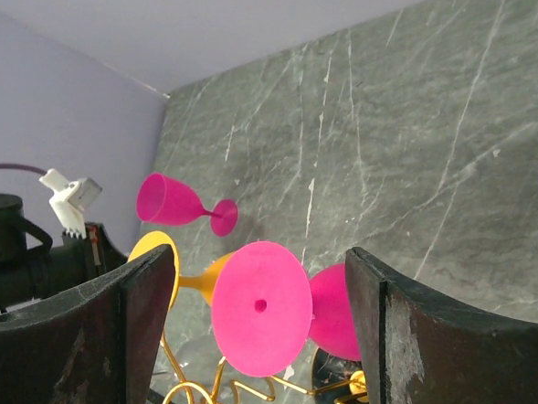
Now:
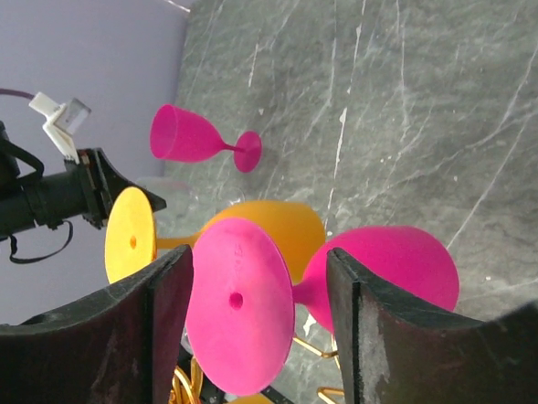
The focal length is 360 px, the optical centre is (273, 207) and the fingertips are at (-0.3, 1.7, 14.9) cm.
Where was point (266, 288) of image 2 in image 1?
[287, 293]
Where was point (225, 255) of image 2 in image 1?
[249, 272]
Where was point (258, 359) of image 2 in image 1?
[281, 346]
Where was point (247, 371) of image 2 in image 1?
[270, 356]
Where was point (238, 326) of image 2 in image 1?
[263, 324]
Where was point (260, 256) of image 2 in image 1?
[283, 269]
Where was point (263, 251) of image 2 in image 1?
[285, 265]
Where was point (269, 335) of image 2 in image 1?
[289, 329]
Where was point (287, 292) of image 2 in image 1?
[307, 295]
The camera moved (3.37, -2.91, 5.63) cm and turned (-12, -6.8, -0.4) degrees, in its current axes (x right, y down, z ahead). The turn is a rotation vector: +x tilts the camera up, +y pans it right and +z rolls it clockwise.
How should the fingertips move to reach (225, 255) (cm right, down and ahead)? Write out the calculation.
Match in image 1: (249, 272)
Lens distortion: small
Corrected for the turn = (249, 272) rotated by (12, 6.8, 0.4) degrees = (292, 196)
Disparity in x = 292 - 225 = 67 px
Pixels from centre = 292 - 273 = 19 px
Depth = (focal length × move right - pixels from centre × move ahead) / disparity = (360 × 3.37 - 19 × 5.63) / 67 = (1213.2 - 106.97) / 67 = 1106.23 / 67 = 16.5 cm
Right of the camera = (x - centre x) × depth / focal length = (225 - 273) × 16.5 / 360 = -2.2 cm
Down from the camera = (y - centre y) × depth / focal length = (255 - 207) × 16.5 / 360 = 2.2 cm
Offset = (right, down, depth) - fingertips = (-2.2, 2.2, 16.5) - (-0.3, 1.7, 14.9) = (-1.9, 0.5, 1.6) cm
Between the fingers? maybe
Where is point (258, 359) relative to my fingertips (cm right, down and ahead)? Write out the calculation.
Match in image 1: (281, 346)
Lens distortion: small
Corrected for the turn = (281, 346) rotated by (12, 6.8, 0.4) degrees = (322, 266)
Disparity in y = 266 - 359 = -93 px
Pixels from centre = 266 - 207 = 59 px
Depth = (focal length × move down - pixels from centre × move ahead) / disparity = (360 × (-2.91) - 59 × 5.63) / (-93) = (-1047.6 - 332.17) / (-93) = -1379.77 / (-93) = 14.8 cm
Right of the camera = (x - centre x) × depth / focal length = (258 - 273) × 14.8 / 360 = -0.6 cm
Down from the camera = (y - centre y) × depth / focal length = (359 - 207) × 14.8 / 360 = 6.2 cm
Offset = (right, down, depth) - fingertips = (-0.6, 6.2, 14.8) - (-0.3, 1.7, 14.9) = (-0.3, 4.5, -0.1) cm
Between the fingers? no
